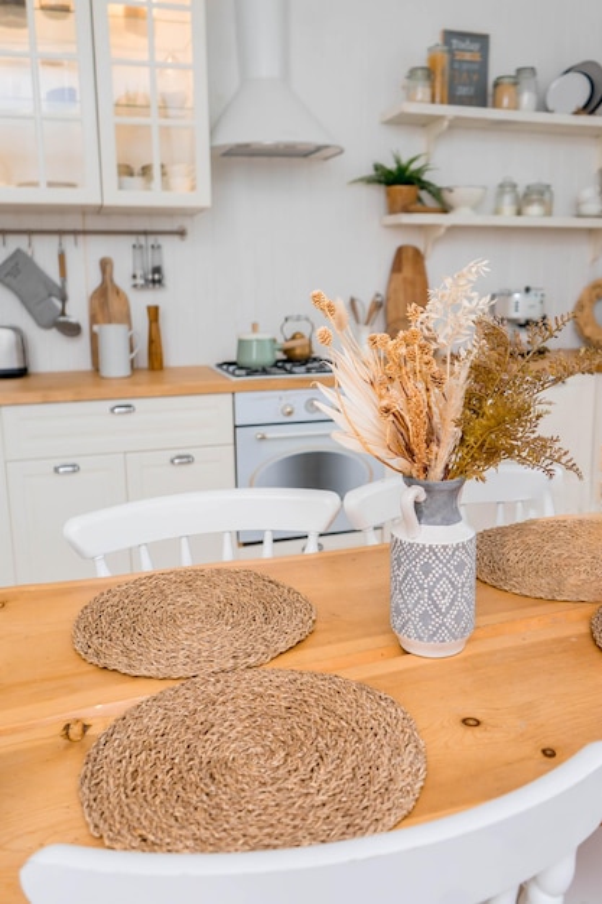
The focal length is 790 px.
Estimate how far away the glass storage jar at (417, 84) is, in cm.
310.2
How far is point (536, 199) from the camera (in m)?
3.332
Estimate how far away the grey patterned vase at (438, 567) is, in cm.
95.8
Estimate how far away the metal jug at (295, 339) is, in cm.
313.1
